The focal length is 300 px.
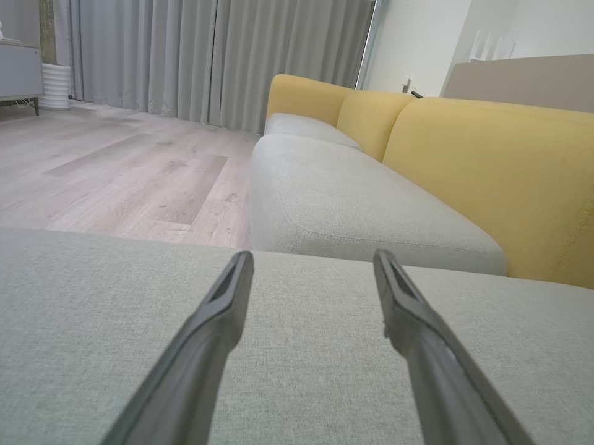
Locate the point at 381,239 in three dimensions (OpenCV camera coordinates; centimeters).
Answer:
(16.8, 3.4, 59.5)

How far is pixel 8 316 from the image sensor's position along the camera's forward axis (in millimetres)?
220

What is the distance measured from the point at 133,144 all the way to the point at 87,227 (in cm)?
127.2

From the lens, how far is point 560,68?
1006mm

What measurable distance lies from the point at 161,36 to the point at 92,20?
64.7 centimetres

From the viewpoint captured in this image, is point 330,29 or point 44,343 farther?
point 330,29

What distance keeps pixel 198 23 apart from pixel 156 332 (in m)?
3.650

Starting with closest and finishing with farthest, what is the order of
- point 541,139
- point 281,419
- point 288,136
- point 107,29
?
point 281,419 → point 541,139 → point 288,136 → point 107,29

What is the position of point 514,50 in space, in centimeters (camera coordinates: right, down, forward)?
(115.2, -91.4, 154.6)

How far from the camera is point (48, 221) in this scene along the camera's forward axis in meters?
1.025

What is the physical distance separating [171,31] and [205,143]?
145.0 cm

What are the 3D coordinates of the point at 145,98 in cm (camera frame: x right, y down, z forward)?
(-161.2, -131.9, 331.1)

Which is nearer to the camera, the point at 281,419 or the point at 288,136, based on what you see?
the point at 281,419

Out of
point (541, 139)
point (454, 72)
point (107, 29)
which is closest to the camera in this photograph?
point (541, 139)

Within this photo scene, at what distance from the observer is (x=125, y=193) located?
1356 mm

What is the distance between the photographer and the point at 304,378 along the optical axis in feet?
0.684

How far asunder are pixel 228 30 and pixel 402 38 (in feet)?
5.862

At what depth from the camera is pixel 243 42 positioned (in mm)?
3209

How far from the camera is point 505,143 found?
0.808 m

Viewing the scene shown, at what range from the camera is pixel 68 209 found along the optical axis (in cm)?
112.1

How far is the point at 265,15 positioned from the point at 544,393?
370.7cm

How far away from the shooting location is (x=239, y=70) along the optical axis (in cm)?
330.9
